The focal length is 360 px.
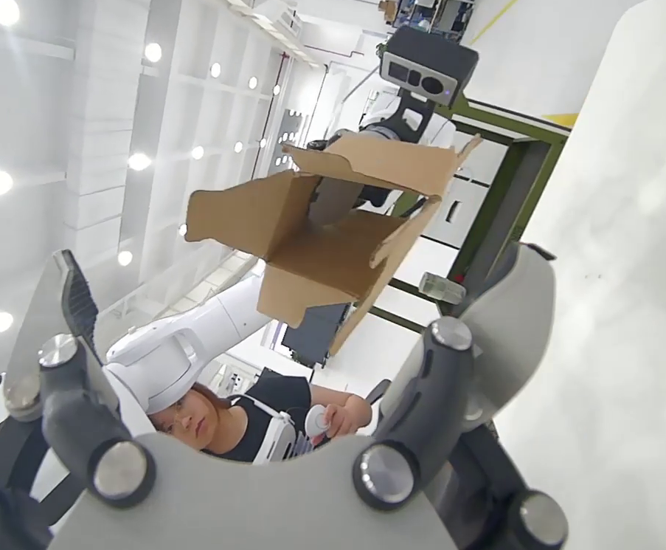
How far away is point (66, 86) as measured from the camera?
3.134 metres

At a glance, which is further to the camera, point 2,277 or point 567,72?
point 2,277

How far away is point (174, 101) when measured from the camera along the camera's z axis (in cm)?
415.6

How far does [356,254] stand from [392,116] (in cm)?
17.4

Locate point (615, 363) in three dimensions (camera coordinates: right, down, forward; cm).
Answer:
(26.8, 8.3, 37.0)

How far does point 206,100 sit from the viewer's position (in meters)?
4.567

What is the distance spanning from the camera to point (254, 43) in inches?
192.48

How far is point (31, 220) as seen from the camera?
333.2 centimetres

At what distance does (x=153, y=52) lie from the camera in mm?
3762

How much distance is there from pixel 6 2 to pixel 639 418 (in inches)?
180.58

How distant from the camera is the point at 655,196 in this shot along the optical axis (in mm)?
364

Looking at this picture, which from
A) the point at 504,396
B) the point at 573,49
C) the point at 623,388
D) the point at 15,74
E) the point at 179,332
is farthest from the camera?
the point at 15,74

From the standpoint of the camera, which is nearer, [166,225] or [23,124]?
[23,124]

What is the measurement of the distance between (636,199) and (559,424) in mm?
252

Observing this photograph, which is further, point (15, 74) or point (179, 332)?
point (15, 74)

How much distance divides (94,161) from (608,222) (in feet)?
15.019

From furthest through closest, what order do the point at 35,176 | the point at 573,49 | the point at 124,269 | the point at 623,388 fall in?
the point at 124,269, the point at 35,176, the point at 573,49, the point at 623,388

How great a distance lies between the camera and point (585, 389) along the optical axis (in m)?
0.400

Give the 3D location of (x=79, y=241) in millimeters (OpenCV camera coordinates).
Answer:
(-3061, -378, 3800)

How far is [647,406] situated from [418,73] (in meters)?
0.333

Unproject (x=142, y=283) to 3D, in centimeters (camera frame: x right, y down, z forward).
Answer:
(-283.3, 15.5, 495.4)

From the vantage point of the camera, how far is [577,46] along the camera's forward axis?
1.492m

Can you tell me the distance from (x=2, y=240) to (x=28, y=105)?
1.441 m
